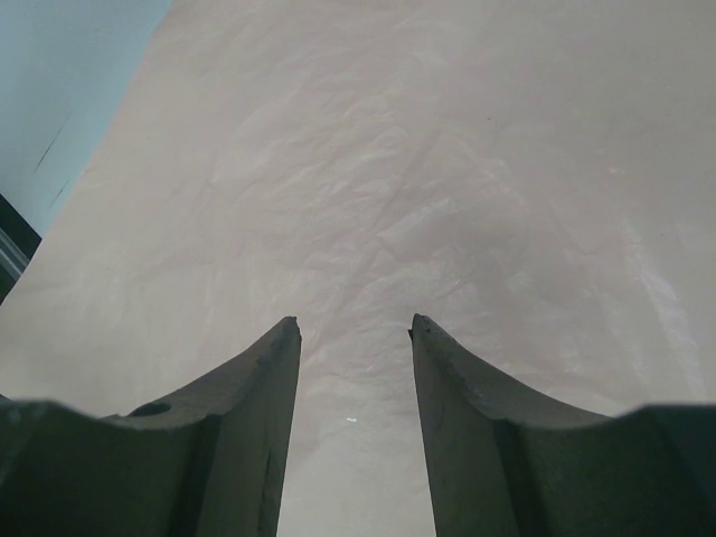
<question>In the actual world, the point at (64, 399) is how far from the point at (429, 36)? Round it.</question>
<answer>42 cm</answer>
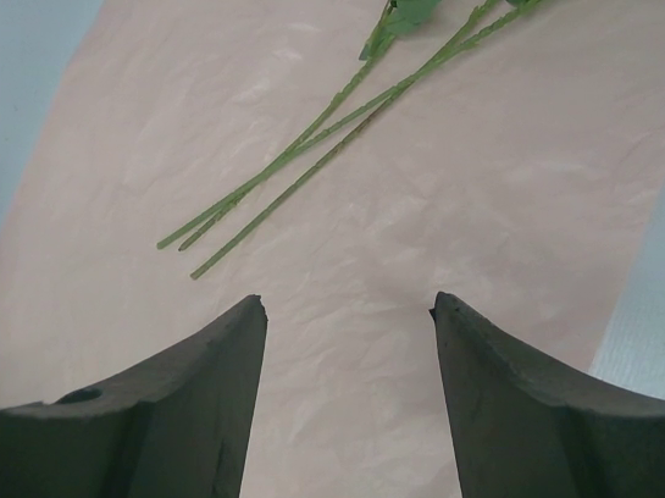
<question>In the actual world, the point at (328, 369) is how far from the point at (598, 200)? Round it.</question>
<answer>22 cm</answer>
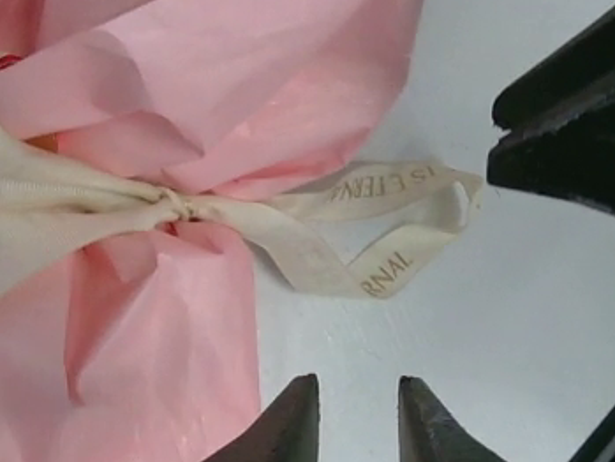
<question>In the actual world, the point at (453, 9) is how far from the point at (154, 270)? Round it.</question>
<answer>23 cm</answer>
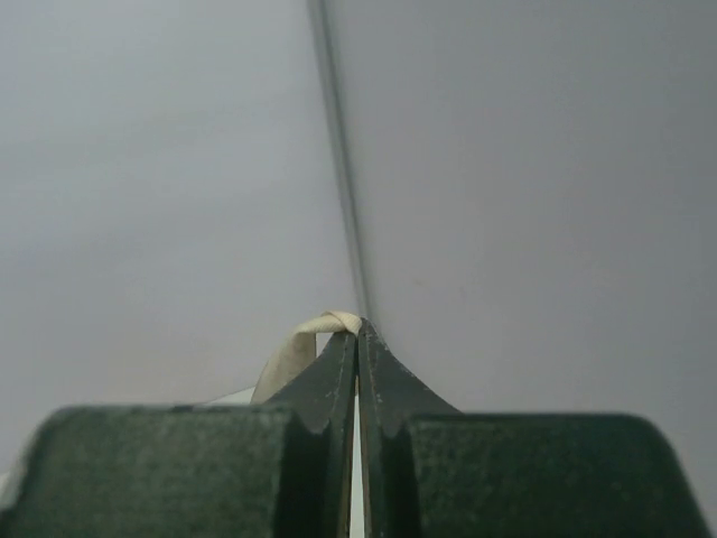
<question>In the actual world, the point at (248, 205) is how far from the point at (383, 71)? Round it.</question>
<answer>33 cm</answer>
